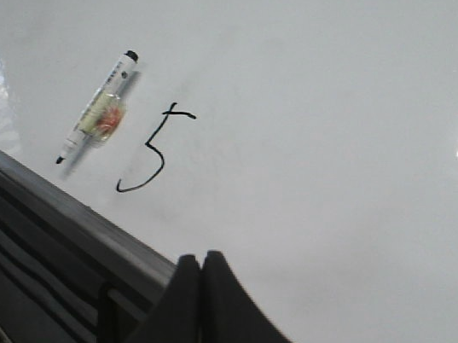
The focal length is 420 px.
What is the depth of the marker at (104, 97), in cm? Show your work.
True size: about 13.5 cm
Endpoints: (62, 161), (134, 52)
Size in the image = sqrt((134 - 62)^2 + (161 - 52)^2) = 131 px
Depth = focal length * true size / size in the image = 420 * 13.5 / 131 = 43.3 cm
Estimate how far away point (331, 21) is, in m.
0.339
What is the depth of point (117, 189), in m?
0.382
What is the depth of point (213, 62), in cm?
38.7
